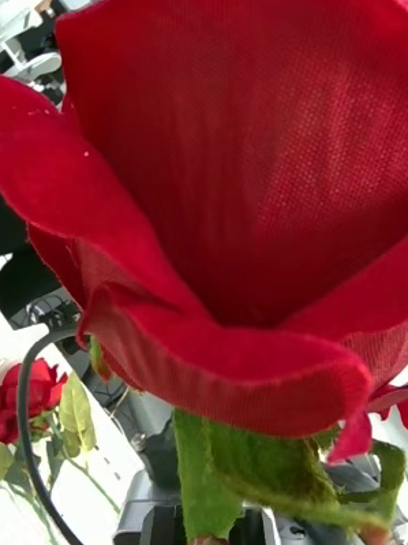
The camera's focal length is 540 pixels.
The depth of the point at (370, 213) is 8.1 centimetres.
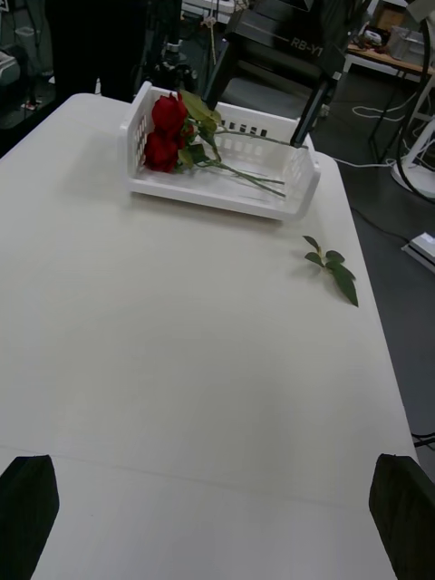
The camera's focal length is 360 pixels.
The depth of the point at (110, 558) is 31.5 centimetres.
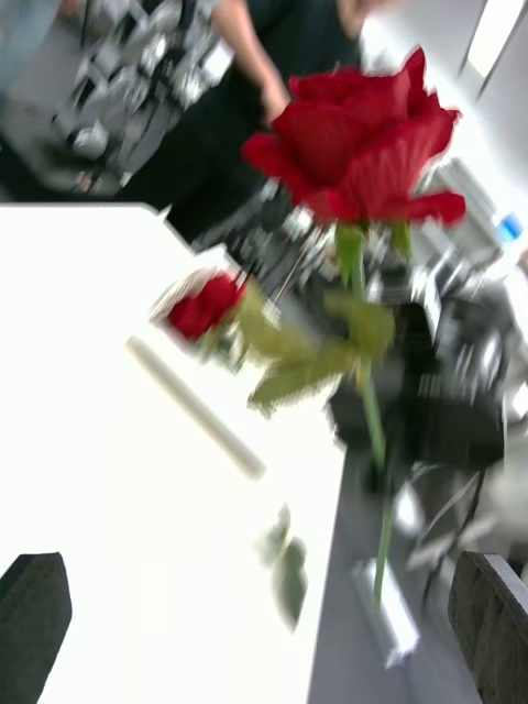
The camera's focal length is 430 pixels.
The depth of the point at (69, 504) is 41.8 centimetres.
